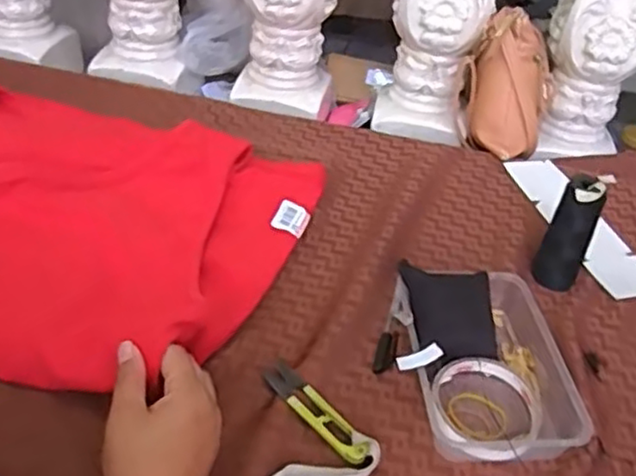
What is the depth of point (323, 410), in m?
0.489
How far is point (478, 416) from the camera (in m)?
0.498
